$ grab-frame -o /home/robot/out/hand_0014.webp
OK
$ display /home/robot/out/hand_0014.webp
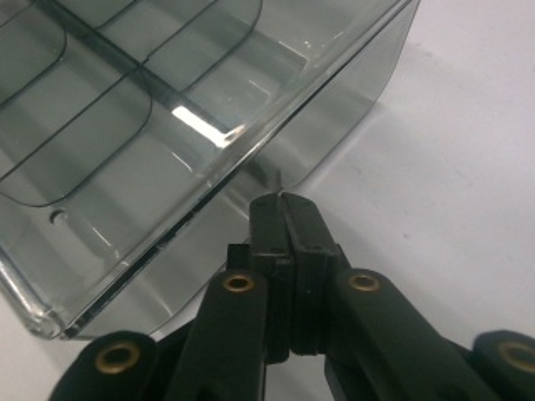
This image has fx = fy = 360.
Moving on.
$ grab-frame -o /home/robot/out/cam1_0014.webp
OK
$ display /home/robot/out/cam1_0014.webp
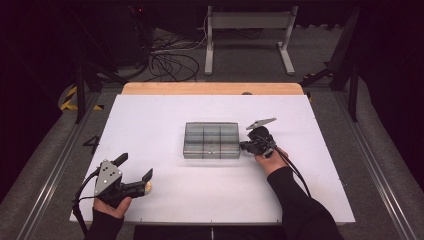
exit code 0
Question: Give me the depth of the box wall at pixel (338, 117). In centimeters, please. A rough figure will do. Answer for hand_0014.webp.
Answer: 12 cm

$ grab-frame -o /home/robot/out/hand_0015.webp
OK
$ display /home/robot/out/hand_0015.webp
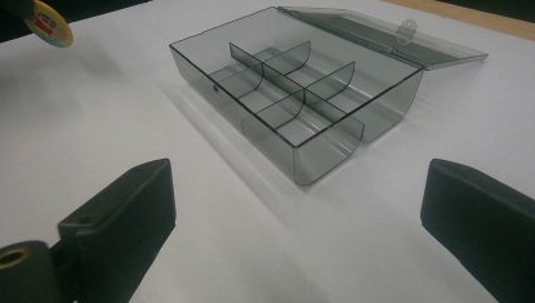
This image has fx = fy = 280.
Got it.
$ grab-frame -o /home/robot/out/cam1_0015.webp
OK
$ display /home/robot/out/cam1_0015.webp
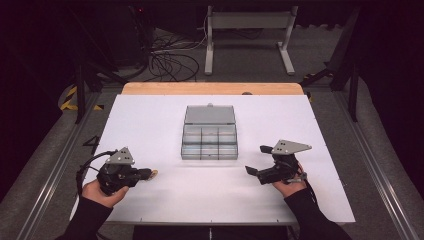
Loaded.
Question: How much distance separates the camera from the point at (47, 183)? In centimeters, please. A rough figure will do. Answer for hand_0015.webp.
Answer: 21 cm

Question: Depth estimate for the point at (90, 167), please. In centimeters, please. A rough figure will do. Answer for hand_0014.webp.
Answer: 13 cm

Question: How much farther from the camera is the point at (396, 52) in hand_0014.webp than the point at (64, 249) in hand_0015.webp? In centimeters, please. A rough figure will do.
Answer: 7 cm

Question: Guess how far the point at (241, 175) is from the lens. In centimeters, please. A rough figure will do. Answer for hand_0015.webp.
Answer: 20 cm

